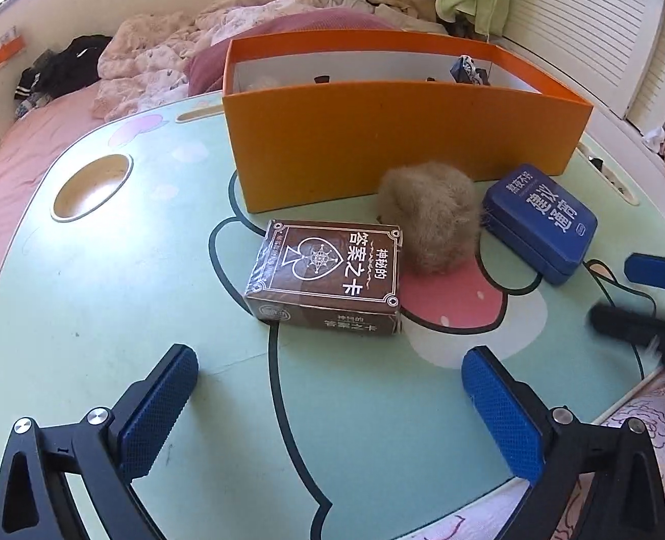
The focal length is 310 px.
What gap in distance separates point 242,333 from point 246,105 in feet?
0.289

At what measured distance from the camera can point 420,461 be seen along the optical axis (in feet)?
0.301

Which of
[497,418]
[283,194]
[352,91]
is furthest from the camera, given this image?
[283,194]

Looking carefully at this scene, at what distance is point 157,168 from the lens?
17.6 cm

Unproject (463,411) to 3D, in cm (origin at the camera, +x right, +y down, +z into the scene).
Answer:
(5.0, 5.3, 10.1)

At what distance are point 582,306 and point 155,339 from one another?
0.204 m

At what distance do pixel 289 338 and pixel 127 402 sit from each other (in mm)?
65

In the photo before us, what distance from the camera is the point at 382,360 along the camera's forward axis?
0.113 meters

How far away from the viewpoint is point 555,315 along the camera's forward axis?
120 millimetres

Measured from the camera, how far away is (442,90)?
0.359 ft

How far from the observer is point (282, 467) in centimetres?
9.0

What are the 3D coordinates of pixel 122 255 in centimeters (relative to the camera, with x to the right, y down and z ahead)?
(-11.0, -0.7, 13.7)

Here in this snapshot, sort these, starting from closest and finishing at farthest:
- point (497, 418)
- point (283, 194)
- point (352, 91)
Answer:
point (497, 418), point (352, 91), point (283, 194)

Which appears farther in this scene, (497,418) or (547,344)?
(547,344)

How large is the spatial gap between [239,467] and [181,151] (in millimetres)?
193

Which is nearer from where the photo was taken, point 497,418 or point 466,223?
point 497,418

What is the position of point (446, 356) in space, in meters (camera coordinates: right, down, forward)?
(0.045, 0.034, 0.114)

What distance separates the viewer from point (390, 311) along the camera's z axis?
10.1cm

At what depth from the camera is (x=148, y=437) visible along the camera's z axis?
0.063m

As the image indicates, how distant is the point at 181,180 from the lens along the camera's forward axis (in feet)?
0.555

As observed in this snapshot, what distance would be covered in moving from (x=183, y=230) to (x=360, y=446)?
131mm

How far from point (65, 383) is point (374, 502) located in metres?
0.141
